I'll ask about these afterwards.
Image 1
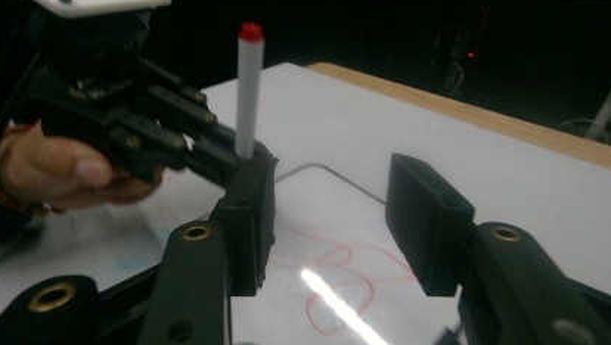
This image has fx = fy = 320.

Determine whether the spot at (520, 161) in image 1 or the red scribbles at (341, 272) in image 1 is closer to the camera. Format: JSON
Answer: {"result": "red scribbles at (341, 272) in image 1"}
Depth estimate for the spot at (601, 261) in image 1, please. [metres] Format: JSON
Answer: {"result_m": 0.237}
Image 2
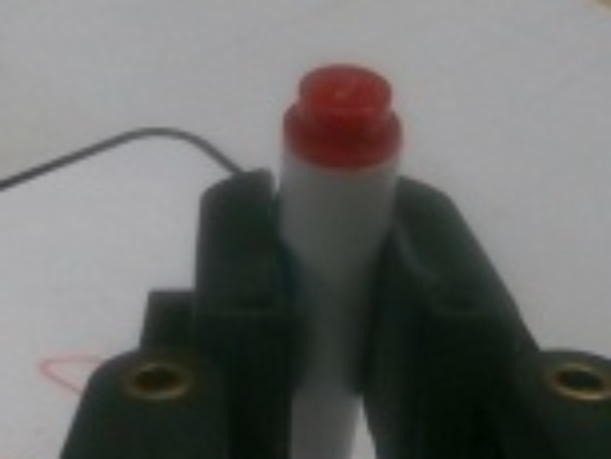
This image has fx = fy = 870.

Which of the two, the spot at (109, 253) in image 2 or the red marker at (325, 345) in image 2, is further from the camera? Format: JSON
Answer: {"result": "spot at (109, 253) in image 2"}
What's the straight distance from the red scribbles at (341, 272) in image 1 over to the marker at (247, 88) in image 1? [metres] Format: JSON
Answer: {"result_m": 0.152}
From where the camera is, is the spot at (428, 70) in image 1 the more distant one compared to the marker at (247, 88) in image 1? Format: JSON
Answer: {"result": true}
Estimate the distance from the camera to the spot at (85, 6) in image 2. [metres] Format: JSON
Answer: {"result_m": 0.331}
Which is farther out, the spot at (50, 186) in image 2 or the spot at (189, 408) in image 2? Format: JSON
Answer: {"result": "spot at (50, 186) in image 2"}
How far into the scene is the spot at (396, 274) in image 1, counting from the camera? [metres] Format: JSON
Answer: {"result_m": 0.231}
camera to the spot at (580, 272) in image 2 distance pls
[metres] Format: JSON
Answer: {"result_m": 0.249}
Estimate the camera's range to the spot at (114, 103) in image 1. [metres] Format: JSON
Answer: {"result_m": 0.182}
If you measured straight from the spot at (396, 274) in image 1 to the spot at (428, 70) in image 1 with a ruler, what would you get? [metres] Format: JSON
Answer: {"result_m": 1.611}
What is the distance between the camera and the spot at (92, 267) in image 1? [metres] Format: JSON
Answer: {"result_m": 0.253}
